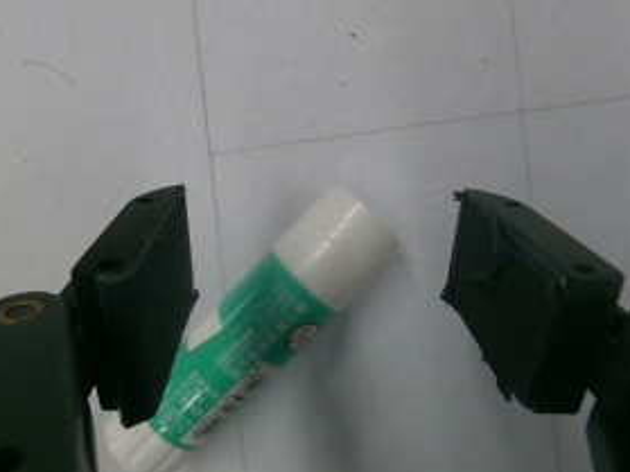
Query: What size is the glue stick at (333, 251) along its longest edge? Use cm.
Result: Around 9.6cm
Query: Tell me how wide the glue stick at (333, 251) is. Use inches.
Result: Around 0.9in
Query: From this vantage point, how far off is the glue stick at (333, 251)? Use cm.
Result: Around 12.8cm
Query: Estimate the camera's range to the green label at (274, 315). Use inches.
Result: Around 5.1in
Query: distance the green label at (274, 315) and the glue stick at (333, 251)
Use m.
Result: Around 0.023m
